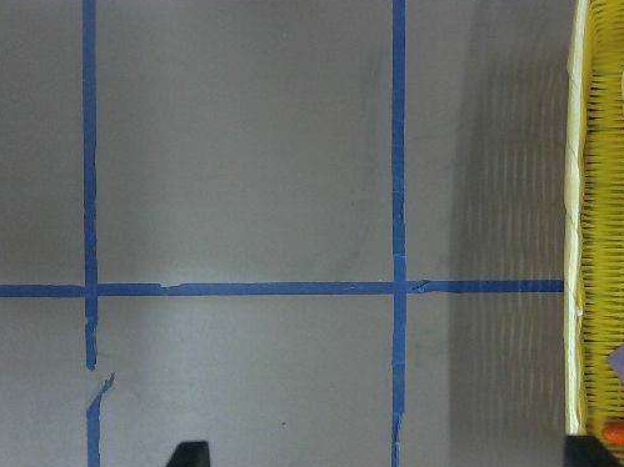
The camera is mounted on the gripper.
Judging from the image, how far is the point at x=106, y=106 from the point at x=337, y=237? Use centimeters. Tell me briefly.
Straight-line distance, the point at x=106, y=106 to the point at x=337, y=237: 20.8 cm.
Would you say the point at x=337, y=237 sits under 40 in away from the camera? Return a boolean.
true
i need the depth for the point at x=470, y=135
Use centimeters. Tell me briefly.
The depth of the point at x=470, y=135 is 46.1 cm.
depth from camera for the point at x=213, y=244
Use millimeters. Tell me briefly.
In this image, the depth of the point at x=213, y=244 is roughly 468 mm.
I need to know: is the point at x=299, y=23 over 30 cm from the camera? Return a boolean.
true
